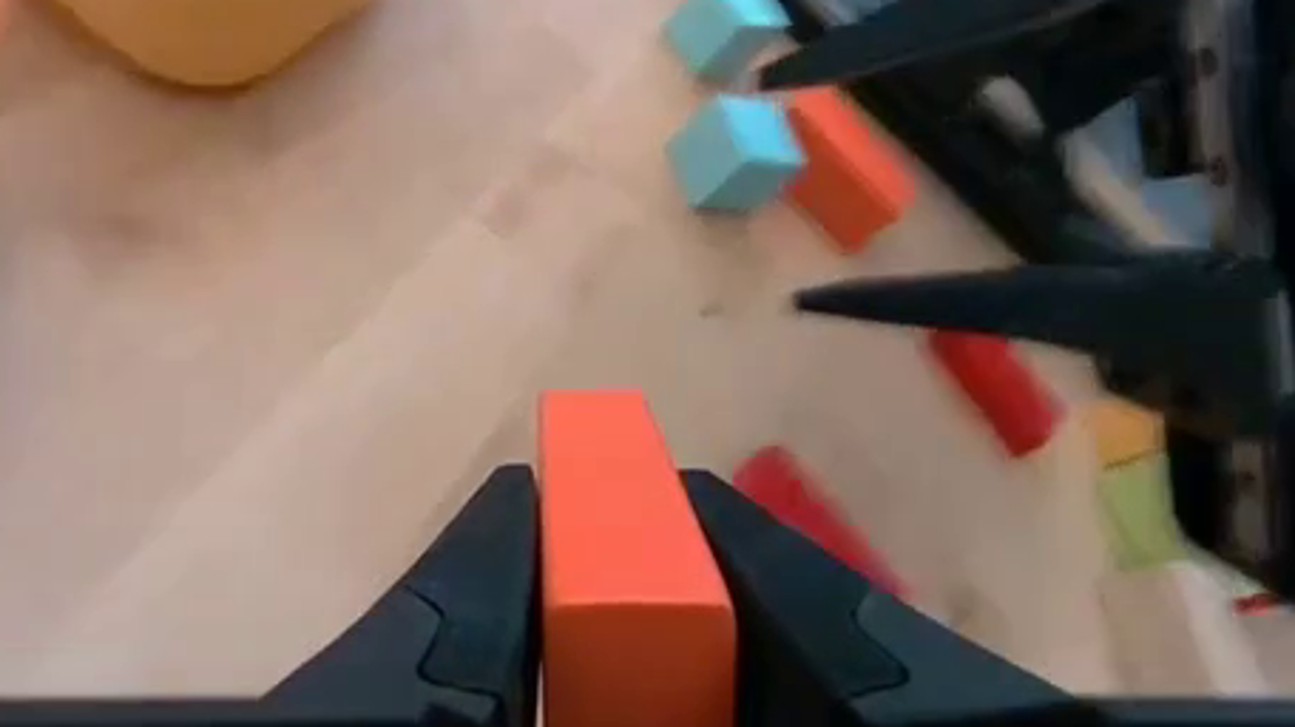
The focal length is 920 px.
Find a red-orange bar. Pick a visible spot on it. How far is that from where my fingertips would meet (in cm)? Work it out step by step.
Where the fingertips would meet: at (598, 524), depth ≈ 11.0 cm
Red-orange bar: at (626, 594), depth ≈ 7.2 cm
Ahead = object depth - fingertip depth = 7.2 - 11.0 = -3.8 cm
Right of the fingertips ≈ -0.1 cm
Down from the fingertips ≈ -0.1 cm
Straight-line distance = √(ahead² + right² + down²) = √((-3.8)² + (-0.1)² + (-0.1)²) = 3.8 cm
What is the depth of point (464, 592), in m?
0.07
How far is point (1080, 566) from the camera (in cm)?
35.5
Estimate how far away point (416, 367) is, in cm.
24.2
